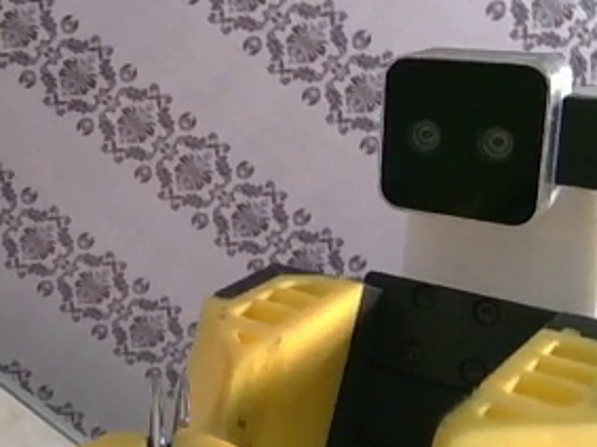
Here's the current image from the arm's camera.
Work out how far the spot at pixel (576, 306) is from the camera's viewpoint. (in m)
0.224 m
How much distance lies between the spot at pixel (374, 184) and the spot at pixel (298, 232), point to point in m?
0.071 m
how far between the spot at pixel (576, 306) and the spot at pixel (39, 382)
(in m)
0.581 m
